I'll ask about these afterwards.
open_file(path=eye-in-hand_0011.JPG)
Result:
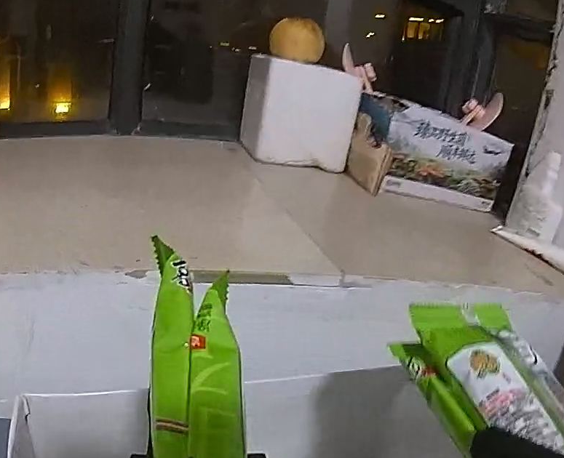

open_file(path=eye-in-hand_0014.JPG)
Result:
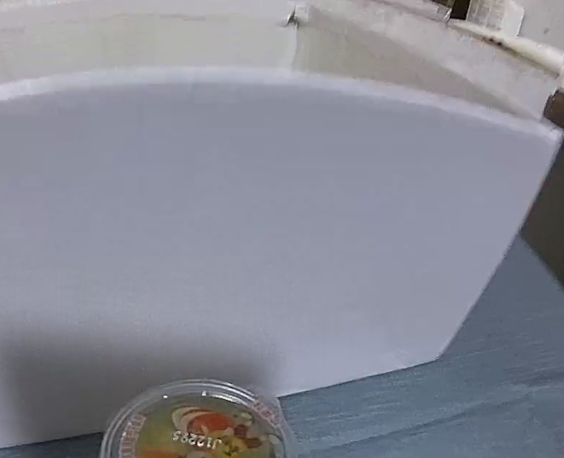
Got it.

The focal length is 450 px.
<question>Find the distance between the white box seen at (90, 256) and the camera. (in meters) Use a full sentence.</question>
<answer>The scene depth at the white box seen at (90, 256) is 0.090 metres.</answer>
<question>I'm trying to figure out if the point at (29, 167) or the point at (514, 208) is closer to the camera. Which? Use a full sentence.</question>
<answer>Comparing how far the point at (29, 167) and the point at (514, 208) are from the camera, the nearer is the point at (29, 167).</answer>
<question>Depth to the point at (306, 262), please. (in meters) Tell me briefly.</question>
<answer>The point at (306, 262) is at a depth of 0.119 metres.</answer>
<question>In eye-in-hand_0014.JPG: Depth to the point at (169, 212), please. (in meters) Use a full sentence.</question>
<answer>The distance from the camera to the point at (169, 212) is 0.092 metres.</answer>
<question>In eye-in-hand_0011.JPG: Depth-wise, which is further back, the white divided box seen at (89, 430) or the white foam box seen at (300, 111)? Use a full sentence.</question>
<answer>Of the two, the white divided box seen at (89, 430) and the white foam box seen at (300, 111), the farther is the white foam box.</answer>
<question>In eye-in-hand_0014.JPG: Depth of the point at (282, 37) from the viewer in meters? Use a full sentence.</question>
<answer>The range from the camera to the point at (282, 37) is 0.285 metres.</answer>
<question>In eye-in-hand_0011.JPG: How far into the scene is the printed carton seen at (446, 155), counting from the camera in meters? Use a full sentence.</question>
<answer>Relative to the camera, the printed carton seen at (446, 155) sits at a depth of 0.764 metres.</answer>
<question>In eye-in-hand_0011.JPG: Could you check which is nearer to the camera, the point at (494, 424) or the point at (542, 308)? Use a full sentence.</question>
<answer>Depth-wise, of the point at (494, 424) and the point at (542, 308), the nearer is the point at (494, 424).</answer>
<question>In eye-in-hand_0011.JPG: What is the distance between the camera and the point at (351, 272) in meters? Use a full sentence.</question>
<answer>The z-distance from the camera to the point at (351, 272) is 0.427 metres.</answer>
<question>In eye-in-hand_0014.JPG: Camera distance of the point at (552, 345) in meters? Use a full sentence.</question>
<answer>Looking through the camera, the point at (552, 345) is about 0.235 metres away.</answer>
